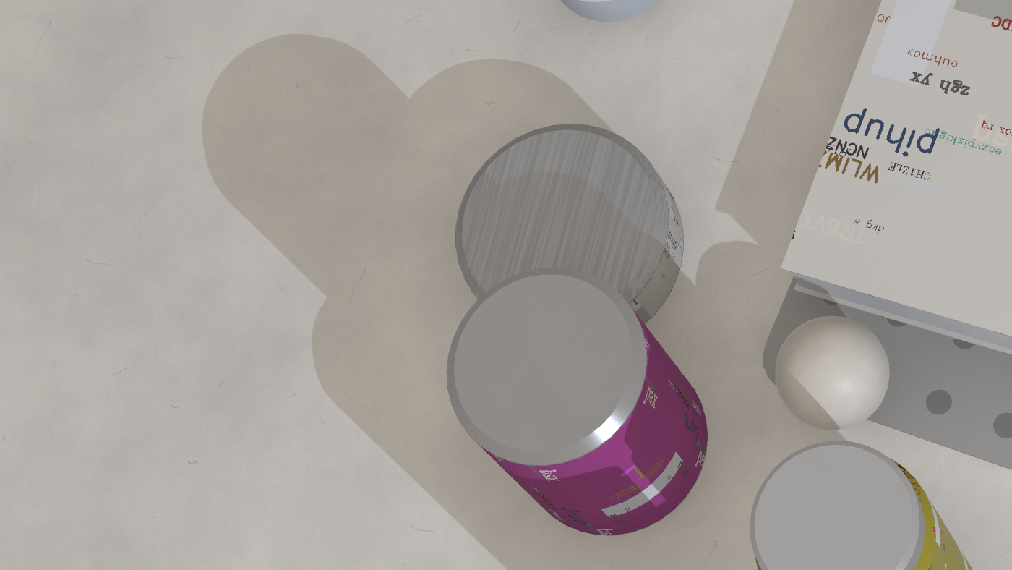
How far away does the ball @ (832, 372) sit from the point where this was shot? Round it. 1.3m
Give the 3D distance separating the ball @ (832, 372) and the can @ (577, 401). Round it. 0.1m
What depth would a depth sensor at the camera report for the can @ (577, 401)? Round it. 1.2m
